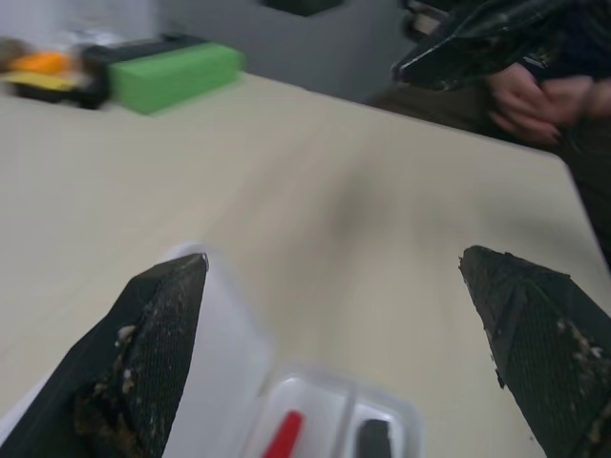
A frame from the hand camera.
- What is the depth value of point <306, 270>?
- 30.0 centimetres.
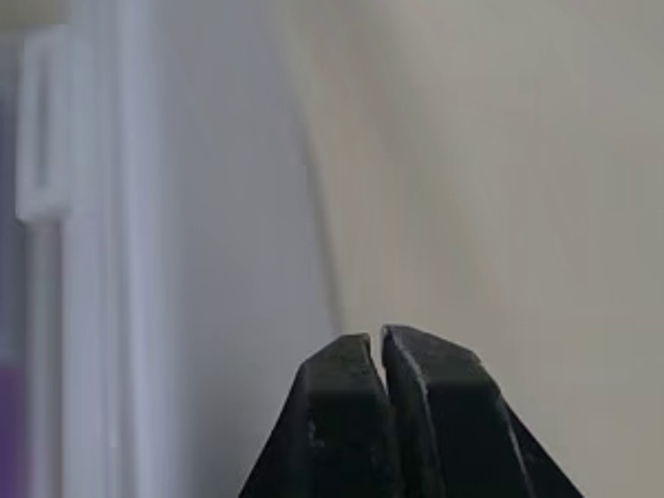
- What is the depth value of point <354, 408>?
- 7.5 centimetres.
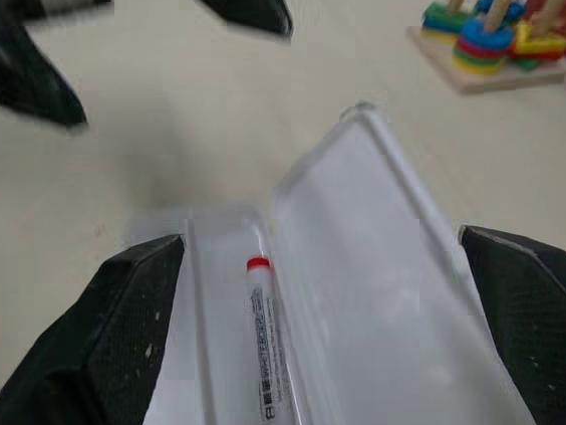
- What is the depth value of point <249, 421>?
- 19.1 centimetres.
